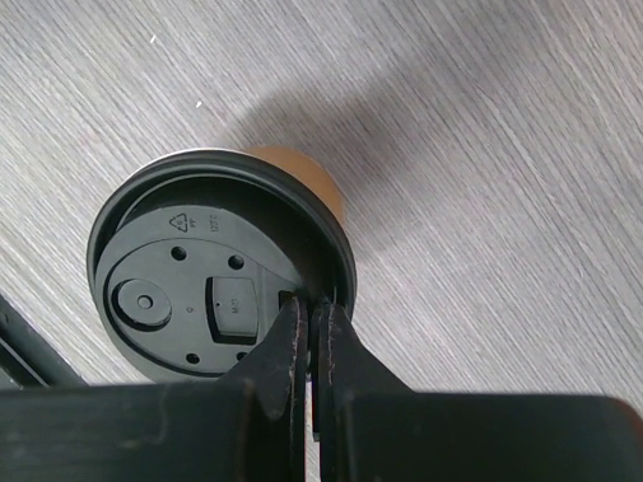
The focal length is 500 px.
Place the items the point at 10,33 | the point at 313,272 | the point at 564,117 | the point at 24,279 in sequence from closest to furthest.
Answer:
the point at 313,272, the point at 564,117, the point at 10,33, the point at 24,279

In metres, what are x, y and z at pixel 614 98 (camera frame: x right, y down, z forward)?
(0.126, -0.061, 0.213)

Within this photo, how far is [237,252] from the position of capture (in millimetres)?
143

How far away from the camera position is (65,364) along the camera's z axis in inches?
12.48

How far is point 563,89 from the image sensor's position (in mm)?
215

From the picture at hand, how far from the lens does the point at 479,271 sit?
0.249 metres

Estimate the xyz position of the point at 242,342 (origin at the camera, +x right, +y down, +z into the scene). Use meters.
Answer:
(-0.025, 0.032, 0.157)

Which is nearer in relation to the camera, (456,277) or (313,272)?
(313,272)

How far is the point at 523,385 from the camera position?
0.267 m

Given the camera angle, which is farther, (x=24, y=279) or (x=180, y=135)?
(x=24, y=279)

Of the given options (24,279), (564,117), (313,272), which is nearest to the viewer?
(313,272)

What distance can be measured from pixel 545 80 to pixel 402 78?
0.061m

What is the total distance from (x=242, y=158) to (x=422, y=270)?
134mm

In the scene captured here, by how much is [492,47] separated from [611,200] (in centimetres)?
9.0

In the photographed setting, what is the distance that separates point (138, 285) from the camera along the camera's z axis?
15.5cm

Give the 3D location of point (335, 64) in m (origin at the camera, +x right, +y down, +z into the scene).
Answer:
(0.006, -0.079, 0.225)

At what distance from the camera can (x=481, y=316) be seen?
10.10 inches

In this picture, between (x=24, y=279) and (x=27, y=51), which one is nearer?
(x=27, y=51)

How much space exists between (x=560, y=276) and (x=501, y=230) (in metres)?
0.039

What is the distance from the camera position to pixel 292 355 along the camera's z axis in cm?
10.0

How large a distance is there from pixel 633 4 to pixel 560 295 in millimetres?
132

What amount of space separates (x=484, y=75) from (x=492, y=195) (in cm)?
5.4

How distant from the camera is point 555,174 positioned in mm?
228
